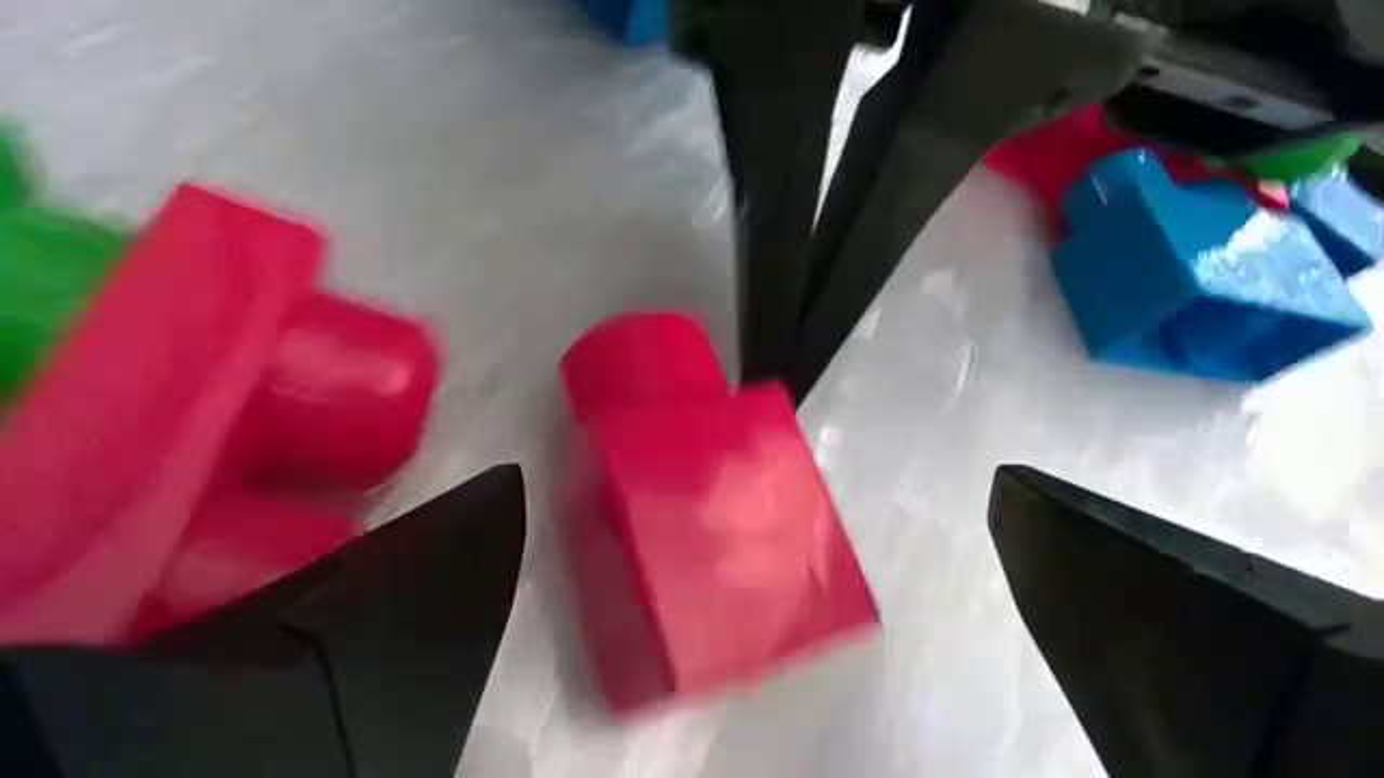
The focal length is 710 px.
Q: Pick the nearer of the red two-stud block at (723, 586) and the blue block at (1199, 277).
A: red two-stud block
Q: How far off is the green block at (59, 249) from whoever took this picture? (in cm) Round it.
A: 9
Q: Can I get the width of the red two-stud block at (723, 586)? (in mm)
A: 39
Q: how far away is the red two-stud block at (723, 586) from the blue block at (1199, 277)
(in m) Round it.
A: 0.15
